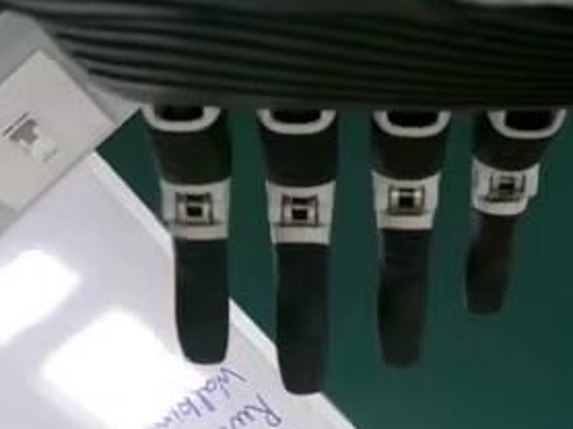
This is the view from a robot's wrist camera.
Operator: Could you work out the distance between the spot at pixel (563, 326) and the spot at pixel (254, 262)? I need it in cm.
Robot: The distance is about 29 cm.
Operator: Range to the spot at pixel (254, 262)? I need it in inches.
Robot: Its depth is about 25 in.
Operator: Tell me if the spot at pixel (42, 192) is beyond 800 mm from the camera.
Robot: no
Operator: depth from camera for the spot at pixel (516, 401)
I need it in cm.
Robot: About 71 cm.
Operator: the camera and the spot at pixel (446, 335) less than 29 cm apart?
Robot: no
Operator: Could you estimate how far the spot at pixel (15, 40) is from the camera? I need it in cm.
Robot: Approximately 46 cm.
